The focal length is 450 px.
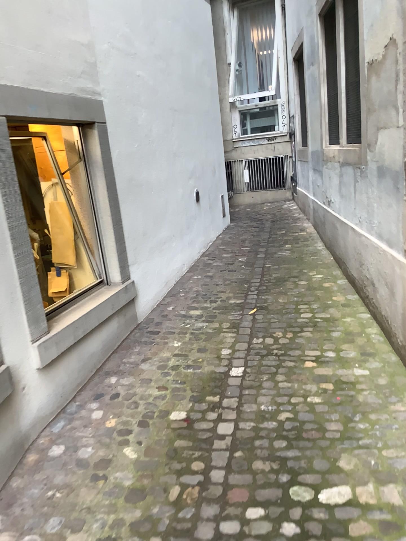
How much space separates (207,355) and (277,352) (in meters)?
0.46

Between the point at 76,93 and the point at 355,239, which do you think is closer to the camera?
the point at 76,93

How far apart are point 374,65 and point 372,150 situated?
50 centimetres

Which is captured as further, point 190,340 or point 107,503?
point 190,340

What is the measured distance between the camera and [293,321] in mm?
3342

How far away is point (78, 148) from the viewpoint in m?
3.22

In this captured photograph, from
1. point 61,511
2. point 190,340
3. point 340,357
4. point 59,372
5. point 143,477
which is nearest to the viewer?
point 61,511

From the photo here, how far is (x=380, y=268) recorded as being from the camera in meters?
2.91

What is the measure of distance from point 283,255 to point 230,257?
0.57 metres

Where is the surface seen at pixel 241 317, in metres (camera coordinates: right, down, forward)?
(0.31, 0.41, 3.53)

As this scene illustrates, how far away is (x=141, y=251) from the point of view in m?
3.70

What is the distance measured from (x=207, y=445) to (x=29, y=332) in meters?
1.07

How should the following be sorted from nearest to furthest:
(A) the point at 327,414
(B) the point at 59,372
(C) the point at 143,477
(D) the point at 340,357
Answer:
(C) the point at 143,477 < (A) the point at 327,414 < (B) the point at 59,372 < (D) the point at 340,357

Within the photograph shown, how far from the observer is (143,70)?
12.9 ft

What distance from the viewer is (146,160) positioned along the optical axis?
386cm

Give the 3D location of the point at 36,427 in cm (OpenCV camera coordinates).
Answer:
(-88, 86, 239)

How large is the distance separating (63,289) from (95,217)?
2.12 ft

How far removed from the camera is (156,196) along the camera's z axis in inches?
161

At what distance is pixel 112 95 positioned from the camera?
3279mm

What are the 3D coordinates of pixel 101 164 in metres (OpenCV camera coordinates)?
(-0.72, -0.71, 3.22)

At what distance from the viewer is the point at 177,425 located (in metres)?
2.37

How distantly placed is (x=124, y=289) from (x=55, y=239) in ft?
2.07

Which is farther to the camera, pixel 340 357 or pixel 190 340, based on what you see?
pixel 190 340
